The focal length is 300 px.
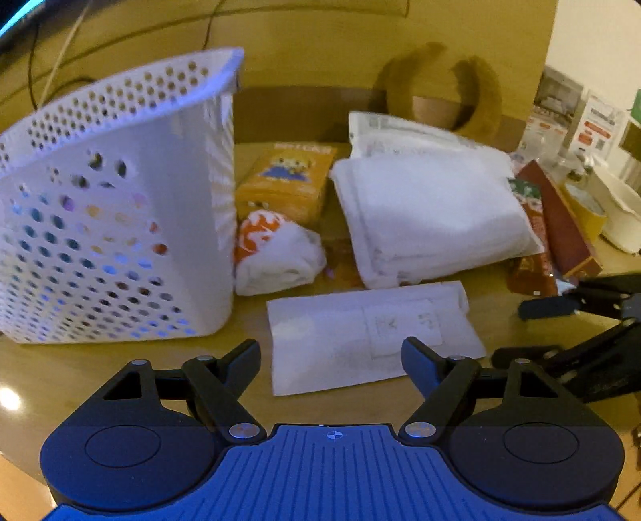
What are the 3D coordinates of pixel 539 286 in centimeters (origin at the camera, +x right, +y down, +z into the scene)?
(20.8, 1.7, 24.7)

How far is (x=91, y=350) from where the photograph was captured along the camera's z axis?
178 mm

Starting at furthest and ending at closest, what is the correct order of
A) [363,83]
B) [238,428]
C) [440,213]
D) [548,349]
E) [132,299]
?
[363,83] > [440,213] > [548,349] > [132,299] > [238,428]

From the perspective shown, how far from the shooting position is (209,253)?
15.7 centimetres

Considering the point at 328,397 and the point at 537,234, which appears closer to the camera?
the point at 328,397

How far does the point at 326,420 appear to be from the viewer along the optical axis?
0.553ft

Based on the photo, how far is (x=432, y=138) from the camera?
1.092 ft

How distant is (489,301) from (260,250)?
20.3 cm

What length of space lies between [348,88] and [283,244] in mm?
283

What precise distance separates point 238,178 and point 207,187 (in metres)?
0.238

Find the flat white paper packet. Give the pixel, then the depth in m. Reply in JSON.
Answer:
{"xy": [373, 337], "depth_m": 0.200}

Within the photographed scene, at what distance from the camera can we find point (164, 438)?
0.050m

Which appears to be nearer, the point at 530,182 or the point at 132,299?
the point at 132,299

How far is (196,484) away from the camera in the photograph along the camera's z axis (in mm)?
39

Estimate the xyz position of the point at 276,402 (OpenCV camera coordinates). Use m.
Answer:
(-0.035, 0.085, 0.174)

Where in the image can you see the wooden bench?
(60, 377)

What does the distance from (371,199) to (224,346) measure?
0.573ft

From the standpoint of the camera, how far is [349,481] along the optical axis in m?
0.044

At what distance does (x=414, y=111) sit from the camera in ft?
1.184
